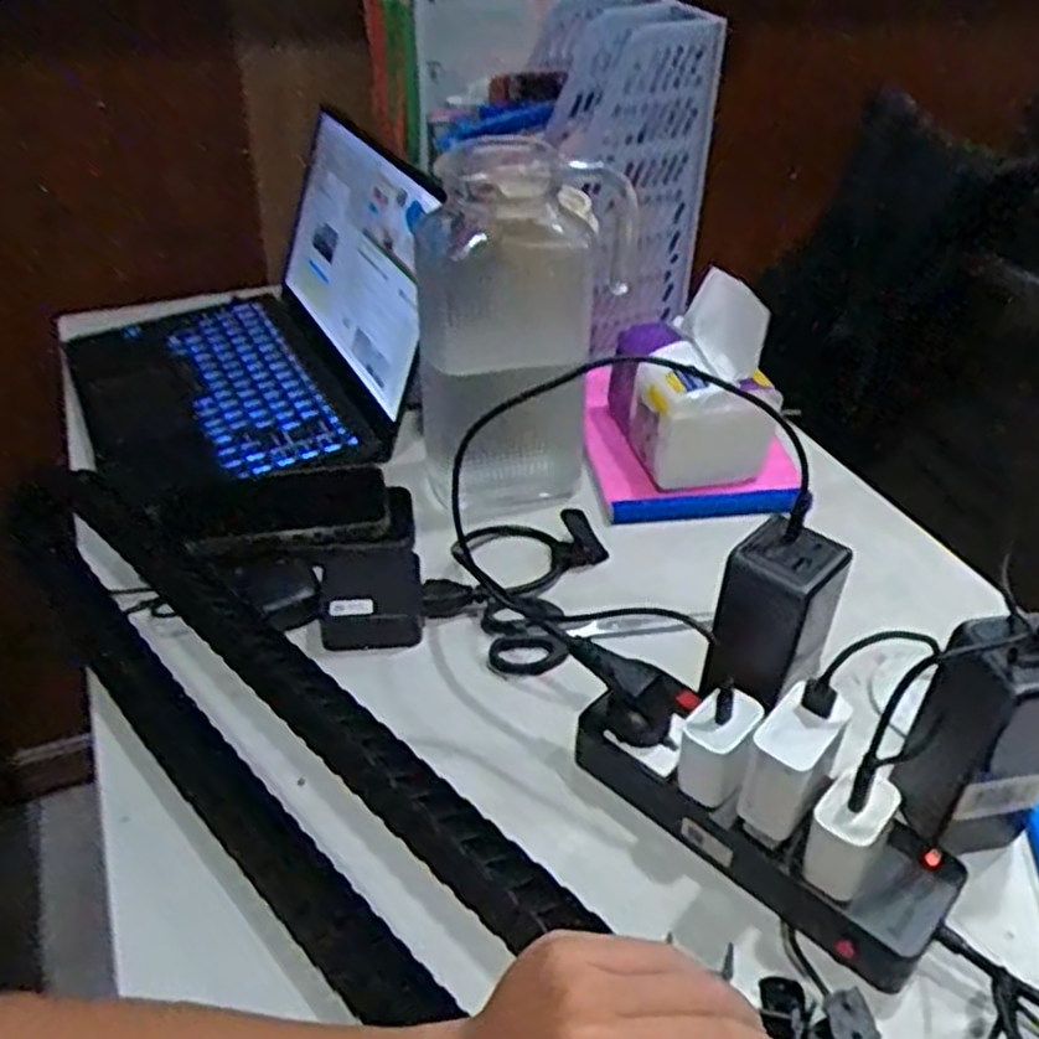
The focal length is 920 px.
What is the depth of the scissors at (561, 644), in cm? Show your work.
Edge pixels: (485, 632), (713, 637)
Real size parallel to the image plane: about 15.0 cm
Size in pixels = sqrt((713 - 485)^2 + (637 - 632)^2) = 228 px
Distance from the camera = focal length * real size / size in pixels = 920 * 15.0 / 228 = 60.5 cm
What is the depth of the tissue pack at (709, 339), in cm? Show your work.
Edge pixels: (712, 267), (712, 487)
Real size parallel to the image plane: about 17.1 cm
Size in pixels = 487 - 267 = 220 px
Distance from the camera = focal length * real size / size in pixels = 920 * 17.1 / 220 = 71.5 cm
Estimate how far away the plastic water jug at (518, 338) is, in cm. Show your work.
Edge pixels: (515, 136), (515, 513)
Real size parallel to the image plane: about 28.1 cm
Size in pixels = 513 - 136 = 377 px
Distance from the camera = focal length * real size / size in pixels = 920 * 28.1 / 377 = 68.6 cm
